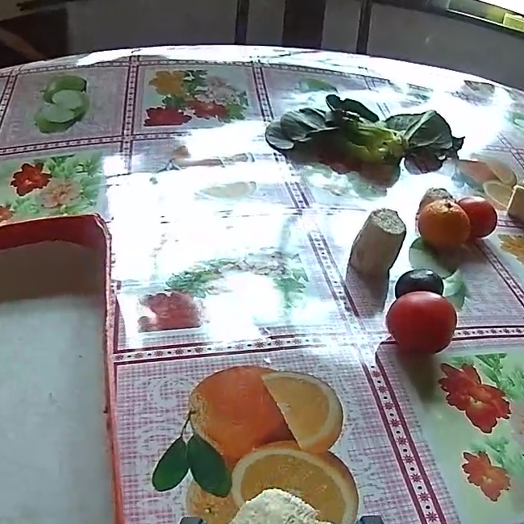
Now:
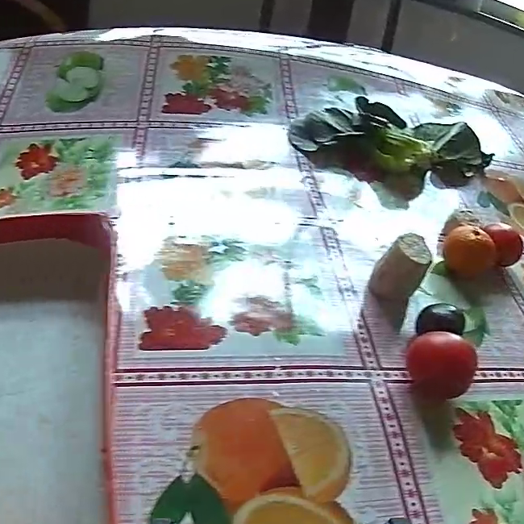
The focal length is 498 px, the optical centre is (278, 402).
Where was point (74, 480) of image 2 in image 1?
[81, 448]
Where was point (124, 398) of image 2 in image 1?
[124, 375]
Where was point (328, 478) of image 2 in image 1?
[321, 432]
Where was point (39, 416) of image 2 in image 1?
[47, 395]
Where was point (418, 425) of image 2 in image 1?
[405, 380]
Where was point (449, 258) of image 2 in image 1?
[426, 233]
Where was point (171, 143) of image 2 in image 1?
[155, 152]
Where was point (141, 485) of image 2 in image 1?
[143, 449]
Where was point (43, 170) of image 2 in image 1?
[37, 186]
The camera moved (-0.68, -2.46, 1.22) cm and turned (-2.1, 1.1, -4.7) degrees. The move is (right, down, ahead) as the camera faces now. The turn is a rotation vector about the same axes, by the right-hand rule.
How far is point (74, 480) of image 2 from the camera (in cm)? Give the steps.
In image 1: (81, 448)
Lens distortion: too large to triangulate
Depth by eye ≈ 17.7 cm
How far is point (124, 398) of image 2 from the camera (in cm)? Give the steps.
In image 1: (124, 375)
Lens distortion: too large to triangulate
Depth by eye ≈ 20.5 cm
